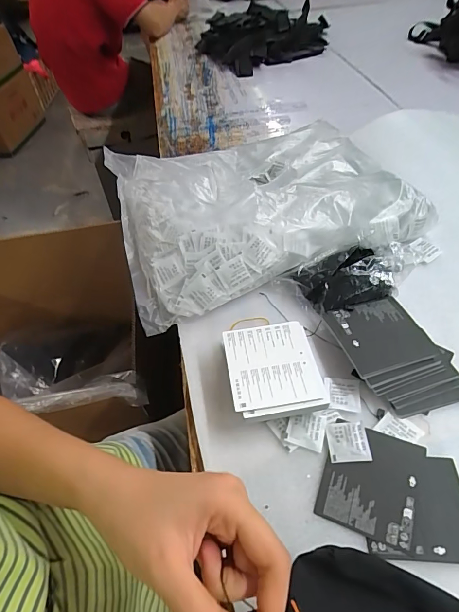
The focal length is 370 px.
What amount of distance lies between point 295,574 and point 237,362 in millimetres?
197

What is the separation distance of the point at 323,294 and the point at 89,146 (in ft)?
5.231

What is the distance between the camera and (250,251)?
0.493 metres

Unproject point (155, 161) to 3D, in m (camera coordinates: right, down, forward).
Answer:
(-0.128, -0.249, 0.630)

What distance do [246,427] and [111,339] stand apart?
33.01 inches

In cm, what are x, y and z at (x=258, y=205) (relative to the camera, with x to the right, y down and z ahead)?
(4.1, -14.2, 51.7)

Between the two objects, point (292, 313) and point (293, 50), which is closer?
point (292, 313)

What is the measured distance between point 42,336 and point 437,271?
1.069 metres

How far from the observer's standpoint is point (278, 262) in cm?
50.0

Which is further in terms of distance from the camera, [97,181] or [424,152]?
[97,181]

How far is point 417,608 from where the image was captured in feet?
0.834

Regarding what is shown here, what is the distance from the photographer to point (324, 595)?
9.82 inches

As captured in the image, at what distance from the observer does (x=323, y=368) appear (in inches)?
17.59

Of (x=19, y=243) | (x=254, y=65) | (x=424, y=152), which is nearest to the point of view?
(x=424, y=152)

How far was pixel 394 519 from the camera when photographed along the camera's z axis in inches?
13.22

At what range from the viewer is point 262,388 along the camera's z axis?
0.388 metres

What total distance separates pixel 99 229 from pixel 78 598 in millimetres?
830

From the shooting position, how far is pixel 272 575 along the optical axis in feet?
0.595

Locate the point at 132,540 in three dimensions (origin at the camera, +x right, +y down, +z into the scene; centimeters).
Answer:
(-5.1, 12.4, 19.3)

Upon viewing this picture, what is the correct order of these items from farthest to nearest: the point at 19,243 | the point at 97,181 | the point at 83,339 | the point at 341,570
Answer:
the point at 97,181, the point at 83,339, the point at 19,243, the point at 341,570

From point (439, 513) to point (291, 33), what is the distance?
61.73 inches

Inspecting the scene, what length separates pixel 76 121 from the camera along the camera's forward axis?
5.418 ft

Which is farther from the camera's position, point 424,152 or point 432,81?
point 432,81
